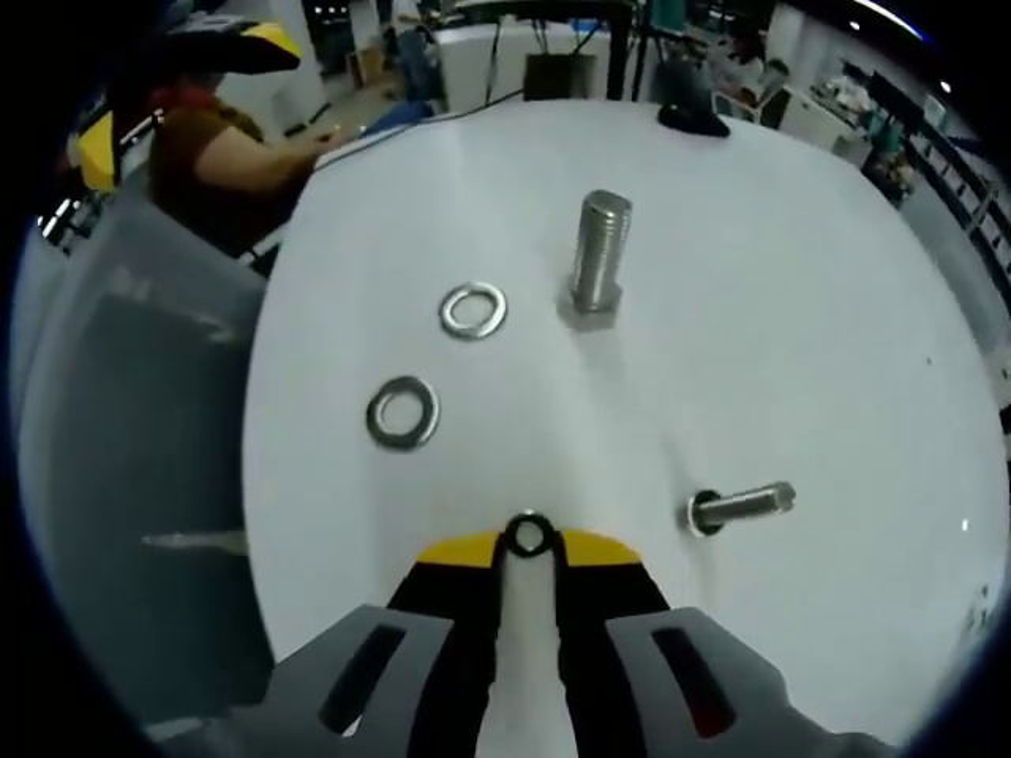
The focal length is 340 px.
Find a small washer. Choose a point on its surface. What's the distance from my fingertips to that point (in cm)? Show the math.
Where the fingertips would meet: pixel (526, 539), depth ~ 12.5 cm
Small washer: pixel (485, 327), depth ~ 16.5 cm
Forward = object depth - fingertip depth = 16.5 - 12.5 = 4.0 cm
Right of the fingertips ~ -2.0 cm
Down from the fingertips ~ -9.1 cm
Distance = sqrt(forward**2 + right**2 + down**2) = sqrt(4.0**2 + (-2.0)**2 + (-9.1)**2) = 10.1 cm
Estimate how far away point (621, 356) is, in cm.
15.5
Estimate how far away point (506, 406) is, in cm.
14.8
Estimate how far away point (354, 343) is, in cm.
16.8
